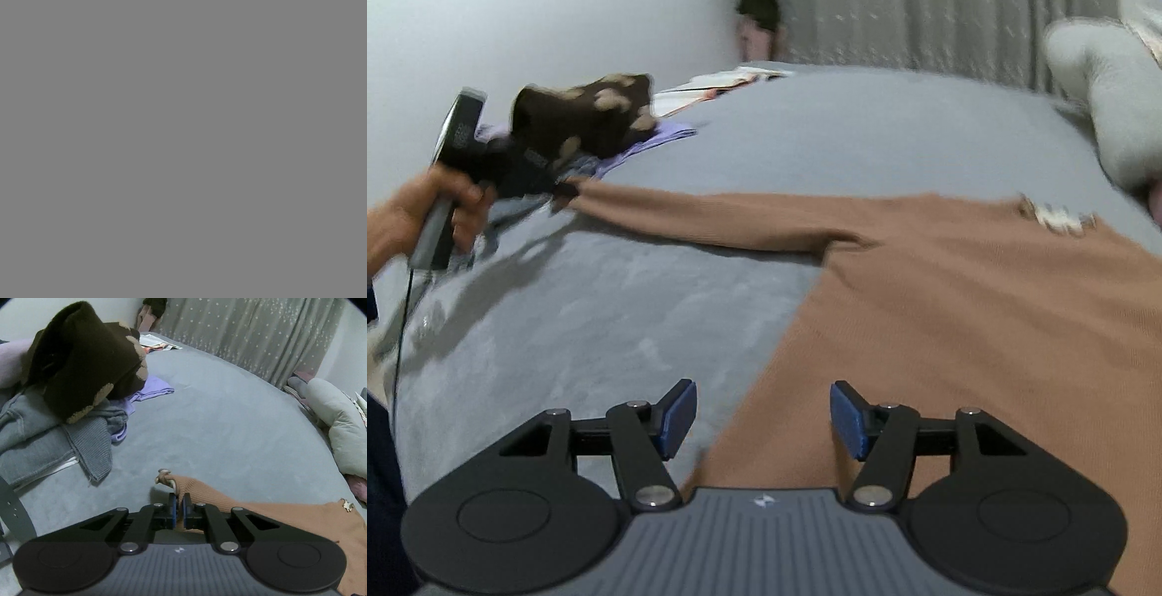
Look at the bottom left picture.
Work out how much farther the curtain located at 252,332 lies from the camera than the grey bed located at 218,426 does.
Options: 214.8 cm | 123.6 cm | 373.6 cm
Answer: 123.6 cm
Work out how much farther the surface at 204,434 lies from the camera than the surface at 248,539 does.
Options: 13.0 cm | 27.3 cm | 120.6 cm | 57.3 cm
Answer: 27.3 cm
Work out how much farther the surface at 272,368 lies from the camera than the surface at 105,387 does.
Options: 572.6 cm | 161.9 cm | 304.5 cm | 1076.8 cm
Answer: 161.9 cm
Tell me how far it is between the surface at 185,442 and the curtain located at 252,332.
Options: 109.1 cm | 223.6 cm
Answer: 223.6 cm
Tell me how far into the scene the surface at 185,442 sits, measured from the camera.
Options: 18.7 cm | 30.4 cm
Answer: 30.4 cm
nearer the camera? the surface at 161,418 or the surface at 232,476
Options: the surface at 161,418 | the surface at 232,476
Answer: the surface at 232,476
